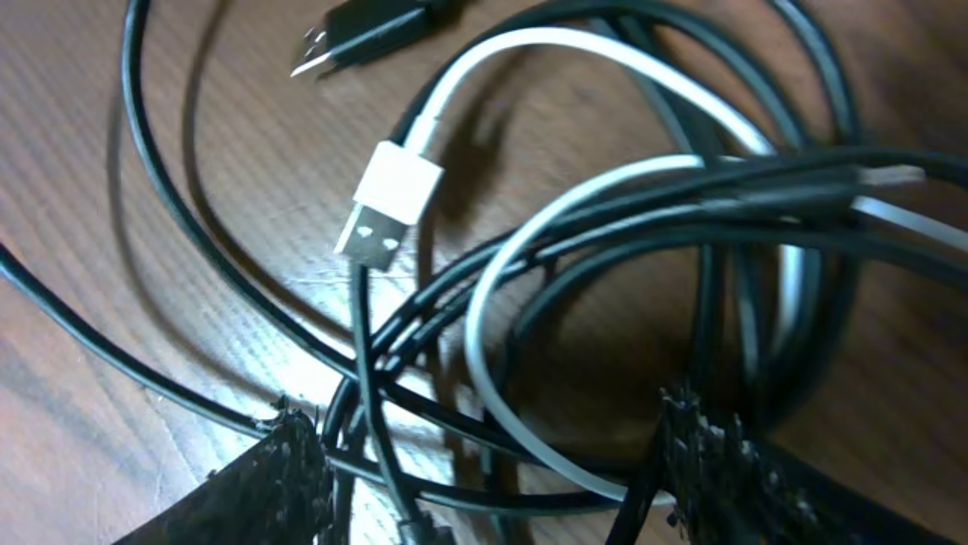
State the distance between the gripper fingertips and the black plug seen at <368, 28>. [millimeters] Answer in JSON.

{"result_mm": 103}

